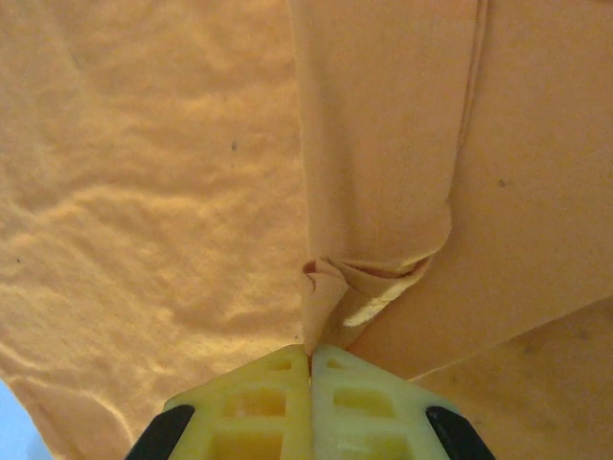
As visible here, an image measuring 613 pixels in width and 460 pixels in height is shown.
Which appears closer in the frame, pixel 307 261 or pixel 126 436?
pixel 307 261

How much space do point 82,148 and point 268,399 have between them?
7.41 inches

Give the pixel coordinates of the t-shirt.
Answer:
(330, 287)

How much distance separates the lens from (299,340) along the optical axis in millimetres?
155

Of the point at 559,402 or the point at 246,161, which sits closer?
the point at 559,402

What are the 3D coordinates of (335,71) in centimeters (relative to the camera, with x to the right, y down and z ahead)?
(1.2, -6.2, 14.7)

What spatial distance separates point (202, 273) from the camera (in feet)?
0.57

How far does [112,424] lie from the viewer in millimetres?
195

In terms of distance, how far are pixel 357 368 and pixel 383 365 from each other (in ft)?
0.21

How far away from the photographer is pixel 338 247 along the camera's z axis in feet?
0.47

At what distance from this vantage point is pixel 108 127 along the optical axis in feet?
0.64

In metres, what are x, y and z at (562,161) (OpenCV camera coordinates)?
(0.081, -0.022, 0.118)

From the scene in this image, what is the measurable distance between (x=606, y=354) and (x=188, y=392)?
0.12 metres

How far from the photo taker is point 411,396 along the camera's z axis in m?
0.07

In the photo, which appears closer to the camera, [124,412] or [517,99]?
[517,99]

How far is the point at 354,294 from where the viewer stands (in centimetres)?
13.5

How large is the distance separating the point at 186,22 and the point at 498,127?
145 millimetres

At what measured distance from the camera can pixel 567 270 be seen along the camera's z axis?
11.7cm
